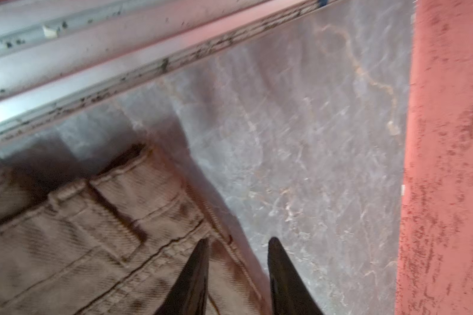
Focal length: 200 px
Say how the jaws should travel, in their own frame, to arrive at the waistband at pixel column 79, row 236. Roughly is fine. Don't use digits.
Left eight centimetres; up zero centimetres; forward one centimetre.
